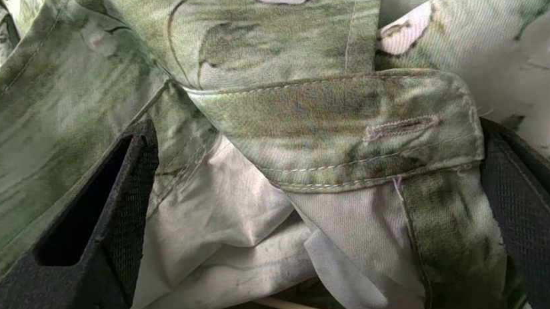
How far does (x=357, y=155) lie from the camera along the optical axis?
4.45 inches

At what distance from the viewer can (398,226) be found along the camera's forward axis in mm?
115

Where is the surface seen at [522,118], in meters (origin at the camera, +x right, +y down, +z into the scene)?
(0.072, -0.011, 0.124)

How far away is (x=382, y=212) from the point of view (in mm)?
115

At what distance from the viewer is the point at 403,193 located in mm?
114

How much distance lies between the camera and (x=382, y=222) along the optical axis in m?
0.115

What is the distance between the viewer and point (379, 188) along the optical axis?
4.49 inches

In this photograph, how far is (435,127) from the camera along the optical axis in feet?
0.358

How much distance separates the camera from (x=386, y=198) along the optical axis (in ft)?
0.376

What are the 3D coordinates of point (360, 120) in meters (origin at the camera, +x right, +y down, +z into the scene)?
(0.023, -0.009, 0.114)

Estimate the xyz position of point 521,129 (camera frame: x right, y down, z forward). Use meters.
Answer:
(0.073, -0.007, 0.125)

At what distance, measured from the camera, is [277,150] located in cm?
11.9
